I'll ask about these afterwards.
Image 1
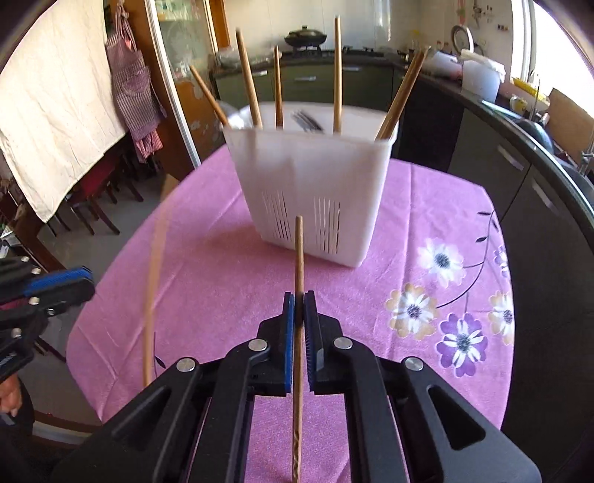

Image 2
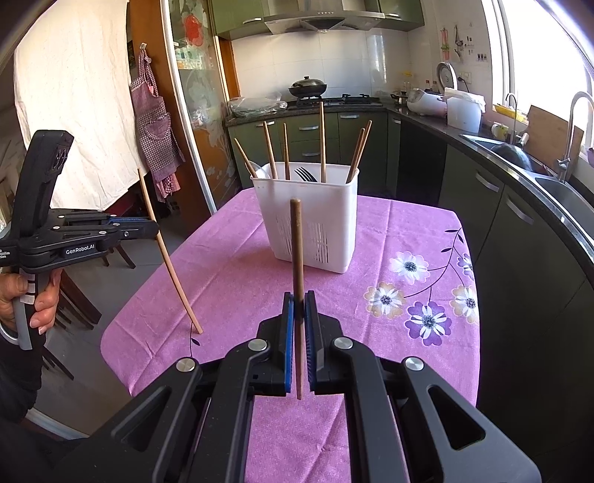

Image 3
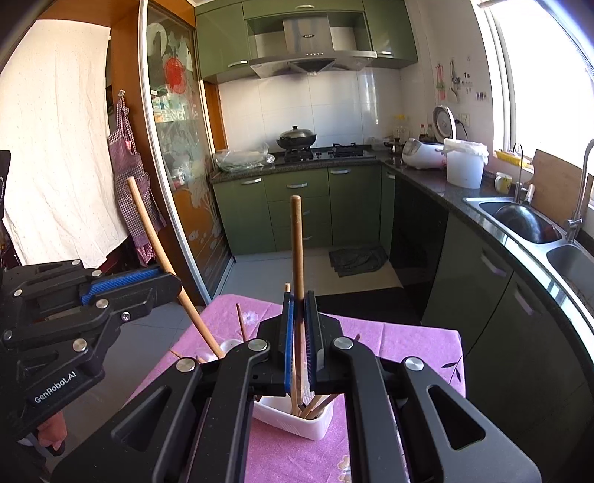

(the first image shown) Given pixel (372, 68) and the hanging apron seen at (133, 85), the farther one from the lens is pixel (372, 68).
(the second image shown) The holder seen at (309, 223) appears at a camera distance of 315 millimetres.
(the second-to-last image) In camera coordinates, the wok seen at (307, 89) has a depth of 1527 millimetres.
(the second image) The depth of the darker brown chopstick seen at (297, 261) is 121 millimetres.
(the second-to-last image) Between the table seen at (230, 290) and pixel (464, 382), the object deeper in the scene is the table seen at (230, 290).
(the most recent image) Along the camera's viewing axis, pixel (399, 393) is 62 millimetres out.
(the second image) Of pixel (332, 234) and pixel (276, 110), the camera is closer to pixel (332, 234).
